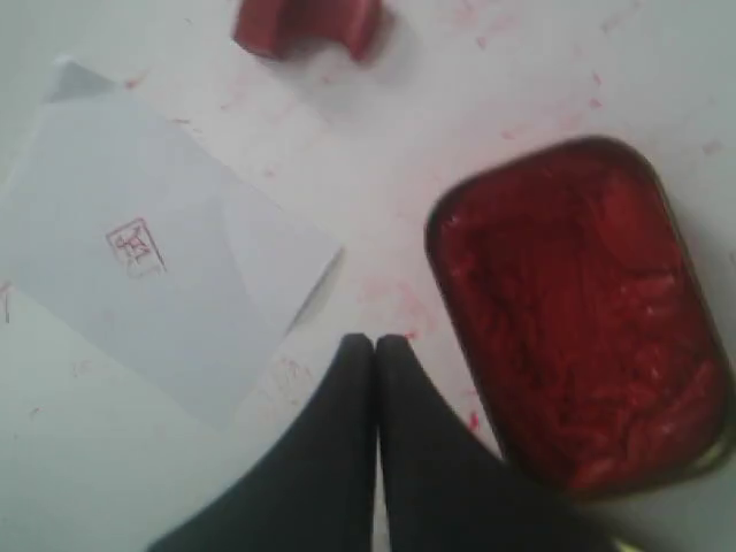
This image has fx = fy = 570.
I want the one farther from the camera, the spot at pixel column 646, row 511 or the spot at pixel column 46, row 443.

The spot at pixel column 46, row 443

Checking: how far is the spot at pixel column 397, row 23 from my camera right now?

224 millimeters

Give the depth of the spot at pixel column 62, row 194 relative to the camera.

255 millimeters

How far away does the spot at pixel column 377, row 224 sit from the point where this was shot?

230 millimeters

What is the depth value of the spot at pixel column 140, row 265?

251 millimeters

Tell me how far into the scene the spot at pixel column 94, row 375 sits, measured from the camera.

261 millimeters

